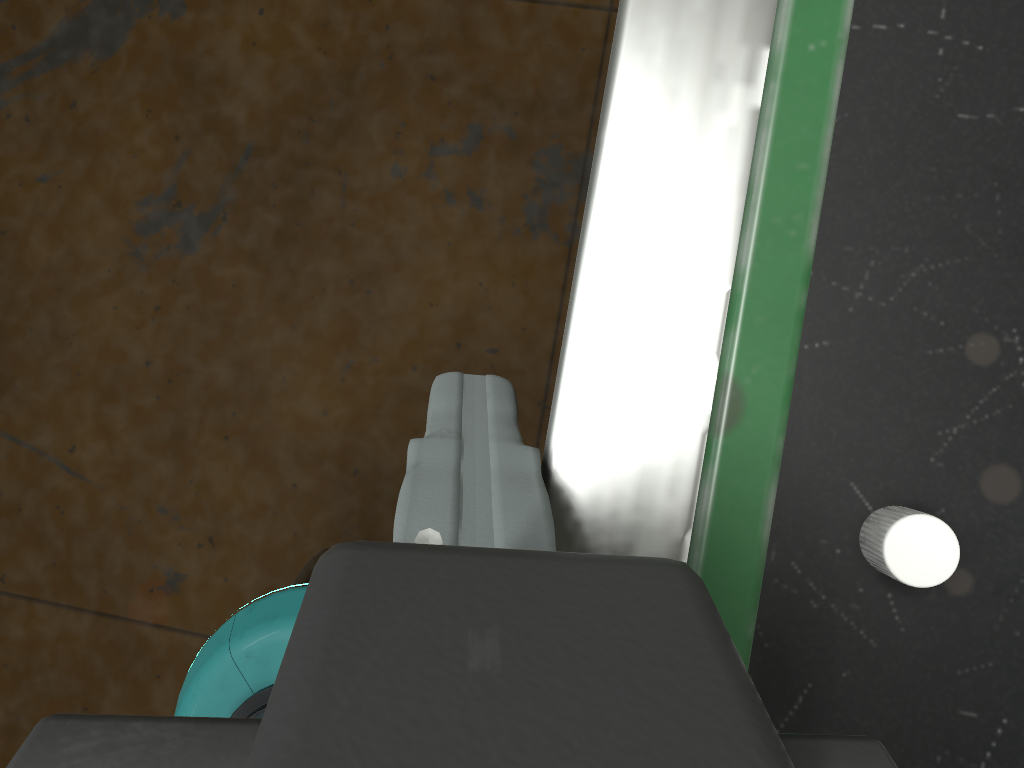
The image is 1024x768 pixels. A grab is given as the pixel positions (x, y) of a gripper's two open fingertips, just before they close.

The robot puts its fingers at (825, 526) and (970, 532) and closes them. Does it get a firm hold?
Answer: Yes

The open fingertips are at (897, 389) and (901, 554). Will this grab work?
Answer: No

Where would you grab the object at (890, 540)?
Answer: [[871, 606], [922, 475]]

